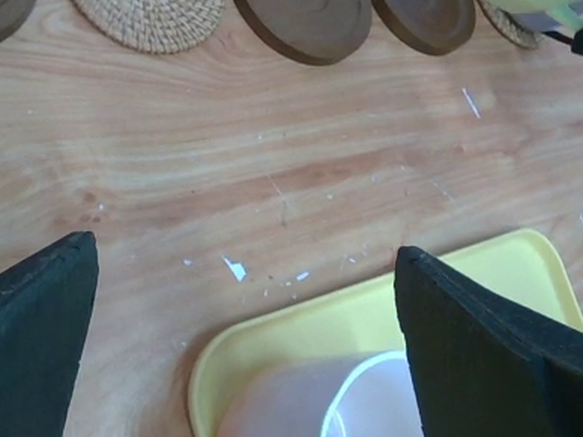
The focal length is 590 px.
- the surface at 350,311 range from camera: 0.343 metres.
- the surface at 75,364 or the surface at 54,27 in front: The surface at 75,364.
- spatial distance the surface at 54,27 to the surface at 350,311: 0.222 metres.
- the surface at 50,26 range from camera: 0.283 metres.
